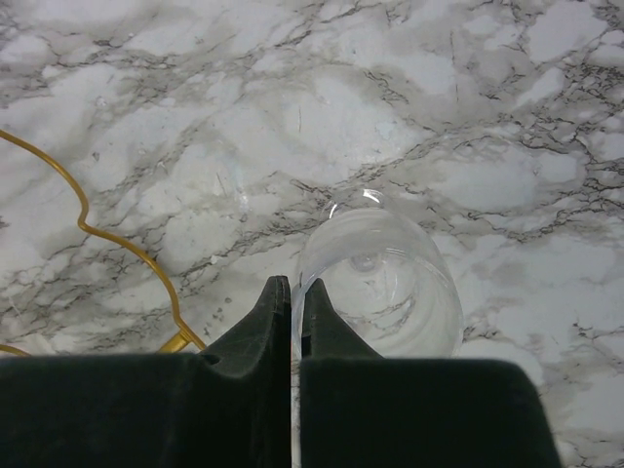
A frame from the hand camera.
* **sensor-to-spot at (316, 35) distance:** 11.8 inches
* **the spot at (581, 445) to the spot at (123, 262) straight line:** 16.8 inches
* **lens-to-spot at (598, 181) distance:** 11.8 inches
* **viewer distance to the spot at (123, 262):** 13.1 inches
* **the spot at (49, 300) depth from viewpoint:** 13.4 inches
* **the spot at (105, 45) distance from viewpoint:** 12.3 inches
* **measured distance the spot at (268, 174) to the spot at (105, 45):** 6.7 inches
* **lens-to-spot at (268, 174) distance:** 12.4 inches
